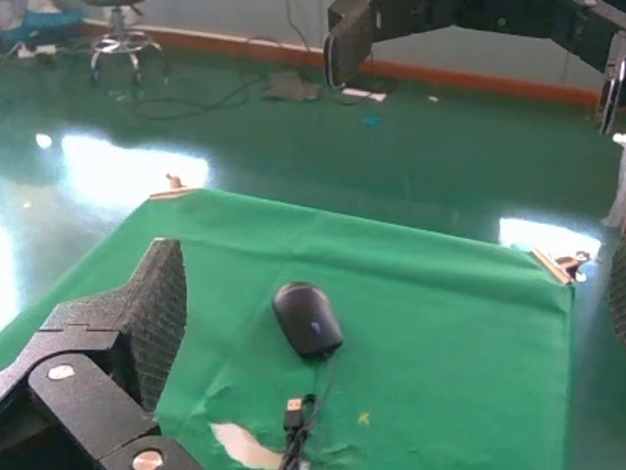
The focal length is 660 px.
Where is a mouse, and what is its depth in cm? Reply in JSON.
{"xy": [301, 304], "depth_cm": 68.7}
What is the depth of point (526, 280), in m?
0.781
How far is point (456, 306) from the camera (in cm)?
74.0
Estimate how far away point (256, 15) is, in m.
2.397
